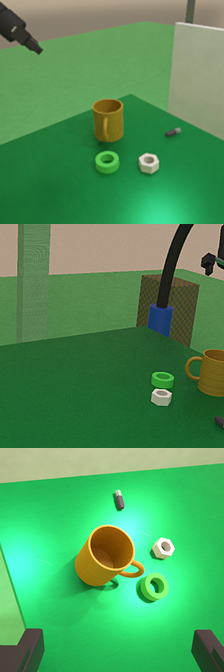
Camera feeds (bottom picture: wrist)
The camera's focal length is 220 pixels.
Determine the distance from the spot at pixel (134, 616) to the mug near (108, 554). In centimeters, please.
Estimated: 12.6 centimeters.
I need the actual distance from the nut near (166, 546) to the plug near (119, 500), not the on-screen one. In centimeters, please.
~14.5 centimeters
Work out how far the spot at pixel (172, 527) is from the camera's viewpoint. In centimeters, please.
53.7 centimeters.
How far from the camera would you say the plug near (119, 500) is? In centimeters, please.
Roughly 49.0 centimeters from the viewpoint.
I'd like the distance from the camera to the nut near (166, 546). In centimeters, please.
It's about 49.5 centimeters away.
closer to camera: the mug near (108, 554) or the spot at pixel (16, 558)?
the spot at pixel (16, 558)
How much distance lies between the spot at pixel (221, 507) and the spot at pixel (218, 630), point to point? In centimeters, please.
Roughly 34.4 centimeters.
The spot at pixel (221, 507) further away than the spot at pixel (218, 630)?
Yes.
